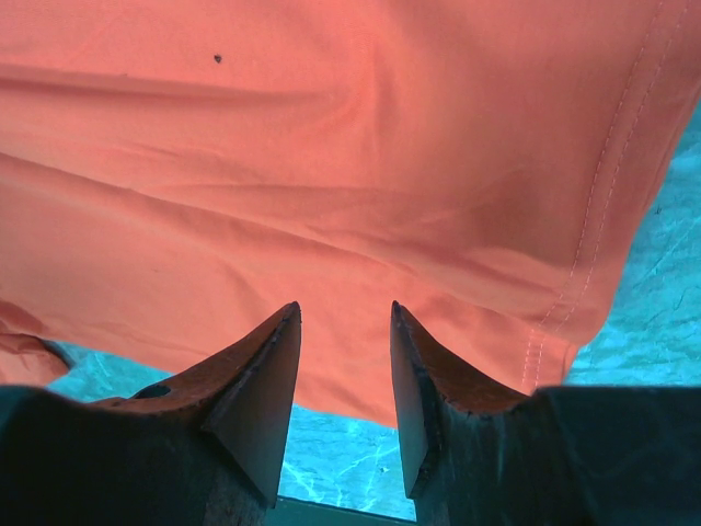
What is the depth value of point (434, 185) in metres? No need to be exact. 0.17 m
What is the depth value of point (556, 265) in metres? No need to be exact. 0.17 m
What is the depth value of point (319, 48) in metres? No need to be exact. 0.15 m
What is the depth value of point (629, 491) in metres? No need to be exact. 0.03 m
